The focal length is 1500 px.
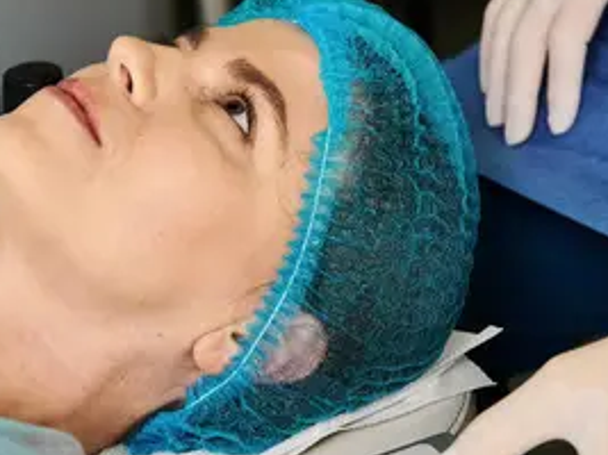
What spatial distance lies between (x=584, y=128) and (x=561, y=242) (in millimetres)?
97

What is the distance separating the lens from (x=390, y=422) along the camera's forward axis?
1.03 metres

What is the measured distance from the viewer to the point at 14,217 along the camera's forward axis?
1009mm

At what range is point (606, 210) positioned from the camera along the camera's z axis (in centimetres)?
118

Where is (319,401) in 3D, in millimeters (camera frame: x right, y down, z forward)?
(11, 118, 1014)

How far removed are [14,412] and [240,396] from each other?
15cm

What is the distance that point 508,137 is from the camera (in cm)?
123

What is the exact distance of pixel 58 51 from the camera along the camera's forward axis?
1.70 meters

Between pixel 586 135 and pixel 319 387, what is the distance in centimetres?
36

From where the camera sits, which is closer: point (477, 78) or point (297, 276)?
point (297, 276)

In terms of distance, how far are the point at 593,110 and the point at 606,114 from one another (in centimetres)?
1

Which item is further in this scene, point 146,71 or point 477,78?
point 477,78

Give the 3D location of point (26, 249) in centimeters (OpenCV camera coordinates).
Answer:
(-19, 1, 101)

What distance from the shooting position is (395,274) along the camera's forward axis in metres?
1.00

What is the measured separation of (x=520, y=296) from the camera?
3.97 ft

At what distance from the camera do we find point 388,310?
3.27 ft

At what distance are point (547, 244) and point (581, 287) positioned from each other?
0.17 ft

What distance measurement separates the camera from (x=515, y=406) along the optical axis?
89 cm

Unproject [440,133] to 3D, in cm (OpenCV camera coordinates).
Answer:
(10, -7, 106)

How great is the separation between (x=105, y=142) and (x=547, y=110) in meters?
0.41

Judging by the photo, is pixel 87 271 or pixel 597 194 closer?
pixel 87 271
